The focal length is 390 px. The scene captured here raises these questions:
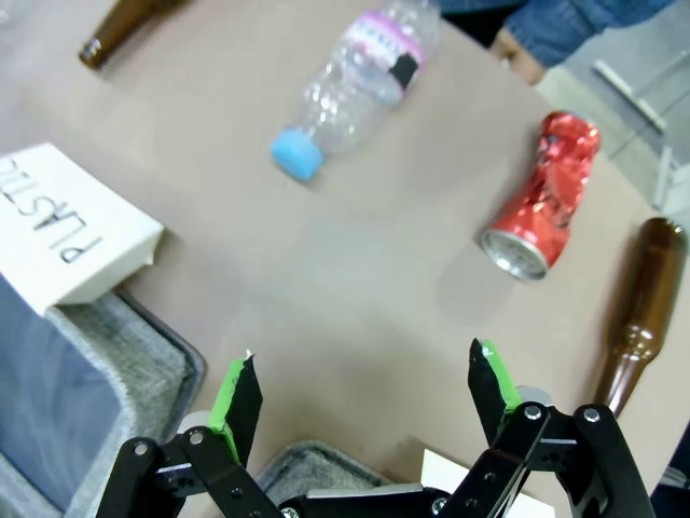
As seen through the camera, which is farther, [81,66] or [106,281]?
[81,66]

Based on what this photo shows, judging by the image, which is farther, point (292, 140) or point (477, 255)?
point (477, 255)

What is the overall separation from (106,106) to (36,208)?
12.7cm

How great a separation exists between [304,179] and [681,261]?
31.8 cm

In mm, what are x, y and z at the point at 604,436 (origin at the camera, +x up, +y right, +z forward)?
(-44, 67, 79)

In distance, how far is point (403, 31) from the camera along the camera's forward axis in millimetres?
239

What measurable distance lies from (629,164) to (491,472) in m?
1.770

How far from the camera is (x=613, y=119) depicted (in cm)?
132.9

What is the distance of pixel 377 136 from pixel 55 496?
38.8cm

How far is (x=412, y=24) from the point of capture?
0.245 metres

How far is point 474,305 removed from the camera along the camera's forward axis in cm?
27.0

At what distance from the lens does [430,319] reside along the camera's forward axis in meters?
0.266

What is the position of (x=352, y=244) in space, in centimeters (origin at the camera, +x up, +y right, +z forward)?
(1.5, 0.5, 26.5)

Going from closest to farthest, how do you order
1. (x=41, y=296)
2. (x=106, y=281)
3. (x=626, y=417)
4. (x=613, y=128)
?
(x=41, y=296), (x=106, y=281), (x=626, y=417), (x=613, y=128)

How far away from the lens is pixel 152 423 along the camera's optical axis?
0.170 meters

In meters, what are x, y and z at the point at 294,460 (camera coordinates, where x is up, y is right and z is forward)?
(-0.129, -0.034, 0.240)

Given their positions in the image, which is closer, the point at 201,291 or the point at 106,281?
the point at 106,281

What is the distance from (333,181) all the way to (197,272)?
4.39 inches

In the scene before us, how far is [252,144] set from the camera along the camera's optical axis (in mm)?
264

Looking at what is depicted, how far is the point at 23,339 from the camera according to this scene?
226 millimetres

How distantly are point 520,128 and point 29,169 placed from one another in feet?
1.196

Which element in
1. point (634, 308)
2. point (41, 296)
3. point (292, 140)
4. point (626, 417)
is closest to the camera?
point (41, 296)

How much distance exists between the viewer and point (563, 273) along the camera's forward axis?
28.1 cm
